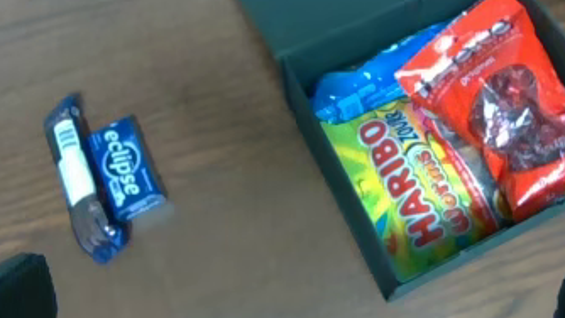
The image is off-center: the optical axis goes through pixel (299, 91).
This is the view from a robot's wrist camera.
Write the position of the blue Eclipse gum pack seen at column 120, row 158 relative to the camera as x, y, z, in inches, using the axes x right, y down, z forward.

(-5.7, 2.1, 17.4)

